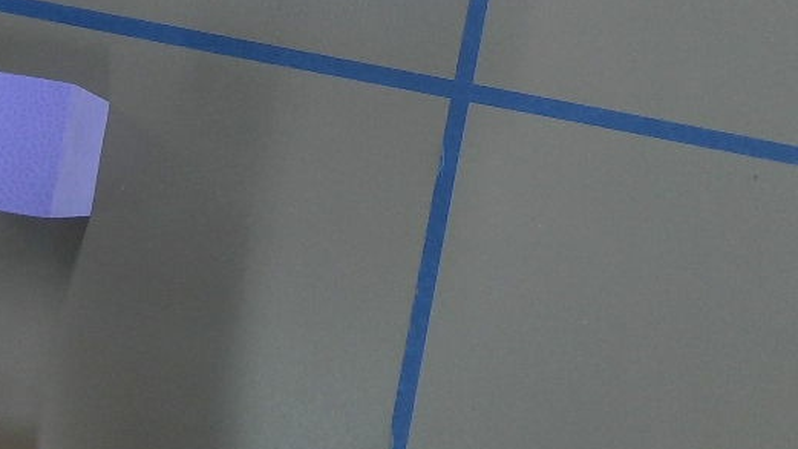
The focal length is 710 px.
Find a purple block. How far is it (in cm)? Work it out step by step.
Pixel: (13, 144)
Endpoints: (2, 210), (24, 77)
Size in the image = sqrt((24 - 2)^2 + (210 - 77)^2) = 135 px
Physical size: about 6.0 cm
Distance = focal length * physical size / size in the image = 710 * 6.0 / 135 = 31.6 cm
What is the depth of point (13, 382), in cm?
36.7
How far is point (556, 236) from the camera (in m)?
0.377
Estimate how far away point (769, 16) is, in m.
0.385
